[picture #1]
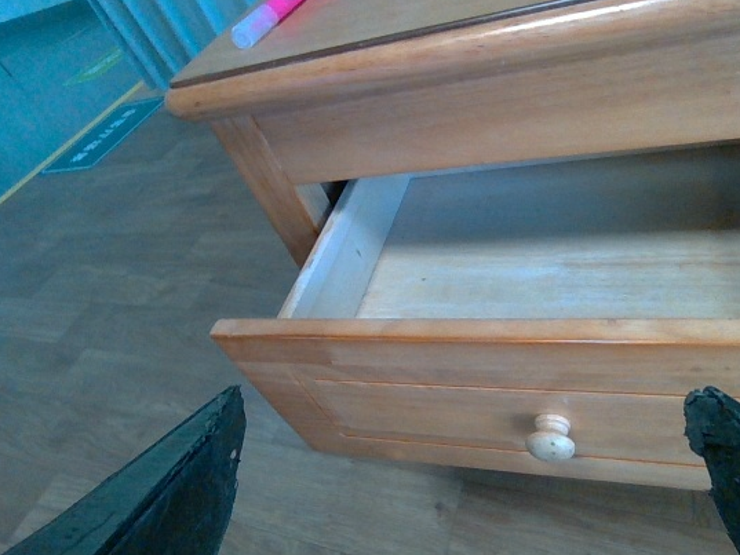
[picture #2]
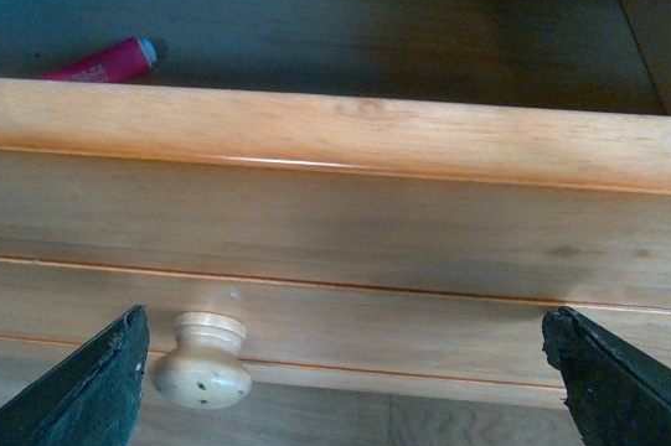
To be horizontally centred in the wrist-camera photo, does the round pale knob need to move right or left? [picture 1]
left
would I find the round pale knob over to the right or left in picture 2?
left
